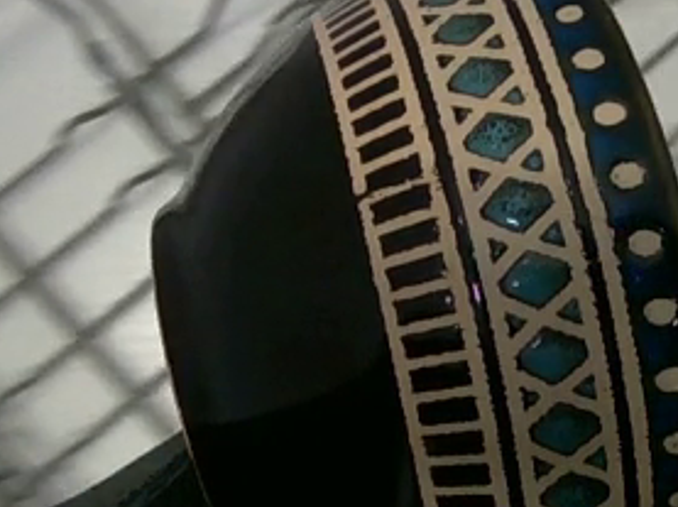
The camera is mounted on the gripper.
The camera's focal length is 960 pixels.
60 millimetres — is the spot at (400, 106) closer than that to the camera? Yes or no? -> no
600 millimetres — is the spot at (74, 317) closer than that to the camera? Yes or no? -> yes
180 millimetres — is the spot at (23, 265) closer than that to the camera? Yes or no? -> no
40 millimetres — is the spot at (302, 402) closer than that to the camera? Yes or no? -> no
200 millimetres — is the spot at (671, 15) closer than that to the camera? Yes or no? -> no
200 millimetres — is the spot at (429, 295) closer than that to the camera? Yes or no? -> yes
